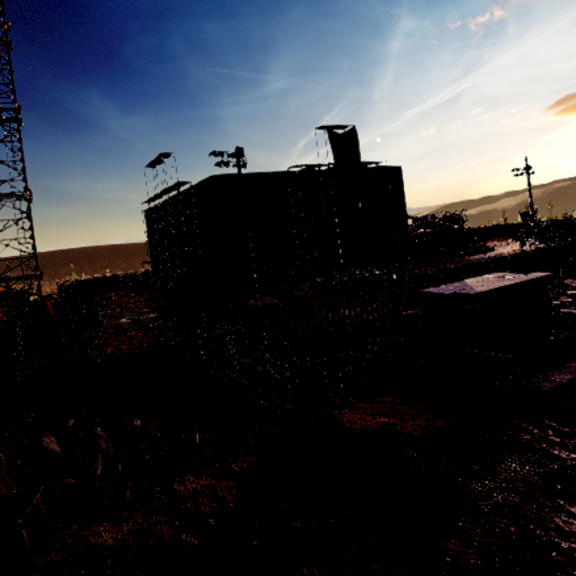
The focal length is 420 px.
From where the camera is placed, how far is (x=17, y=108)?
22.3m

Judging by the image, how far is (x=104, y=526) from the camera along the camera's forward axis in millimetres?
8694

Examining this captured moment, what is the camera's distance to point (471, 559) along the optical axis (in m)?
7.44

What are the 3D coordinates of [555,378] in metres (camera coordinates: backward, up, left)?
(-12.33, -2.27, -6.93)

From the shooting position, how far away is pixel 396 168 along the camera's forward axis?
1966 inches

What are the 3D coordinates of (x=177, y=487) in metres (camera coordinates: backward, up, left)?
(-9.85, -4.50, 2.57)

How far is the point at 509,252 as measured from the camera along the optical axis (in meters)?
50.3

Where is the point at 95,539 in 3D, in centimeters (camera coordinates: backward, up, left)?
(-829, -485, 378)

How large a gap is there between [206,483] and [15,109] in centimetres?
2635

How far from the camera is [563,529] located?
8.21 metres

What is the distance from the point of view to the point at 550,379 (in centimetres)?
1228

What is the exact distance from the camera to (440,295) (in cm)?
1371

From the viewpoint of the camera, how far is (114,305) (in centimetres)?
4491
